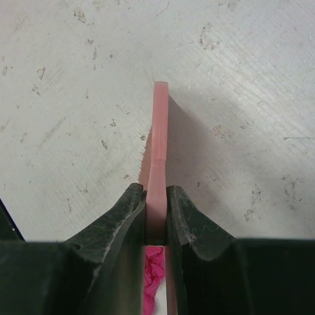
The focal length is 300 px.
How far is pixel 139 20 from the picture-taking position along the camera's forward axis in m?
0.305

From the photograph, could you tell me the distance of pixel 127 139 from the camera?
0.308 m

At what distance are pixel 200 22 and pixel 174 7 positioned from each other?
0.106 ft

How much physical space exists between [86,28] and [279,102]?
8.60 inches

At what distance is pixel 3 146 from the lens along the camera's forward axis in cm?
37.6

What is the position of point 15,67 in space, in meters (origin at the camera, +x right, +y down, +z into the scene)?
(-0.173, -0.110, 0.370)

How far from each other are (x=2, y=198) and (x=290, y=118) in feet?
1.106

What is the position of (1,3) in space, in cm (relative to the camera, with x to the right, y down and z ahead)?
(-19.7, -19.6, 38.2)

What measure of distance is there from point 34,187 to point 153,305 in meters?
0.187

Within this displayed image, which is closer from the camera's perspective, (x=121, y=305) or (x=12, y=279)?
(x=12, y=279)

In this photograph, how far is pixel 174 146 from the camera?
0.288m

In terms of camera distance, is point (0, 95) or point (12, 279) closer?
point (12, 279)

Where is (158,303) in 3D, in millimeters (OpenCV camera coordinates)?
(1, 140, 291)

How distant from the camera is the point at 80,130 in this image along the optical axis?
33.1cm

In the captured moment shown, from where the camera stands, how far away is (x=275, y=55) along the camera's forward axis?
0.833 ft

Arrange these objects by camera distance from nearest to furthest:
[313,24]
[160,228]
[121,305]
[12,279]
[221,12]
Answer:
[12,279] → [121,305] → [160,228] → [313,24] → [221,12]

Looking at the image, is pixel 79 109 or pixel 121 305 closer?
pixel 121 305

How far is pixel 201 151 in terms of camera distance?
0.911 ft

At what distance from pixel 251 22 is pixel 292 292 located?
27.6cm

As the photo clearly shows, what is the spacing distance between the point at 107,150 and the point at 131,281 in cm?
24.5

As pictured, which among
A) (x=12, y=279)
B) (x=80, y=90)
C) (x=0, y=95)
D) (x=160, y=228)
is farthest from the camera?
(x=0, y=95)

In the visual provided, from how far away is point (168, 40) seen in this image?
29.2cm

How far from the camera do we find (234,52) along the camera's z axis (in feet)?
0.878
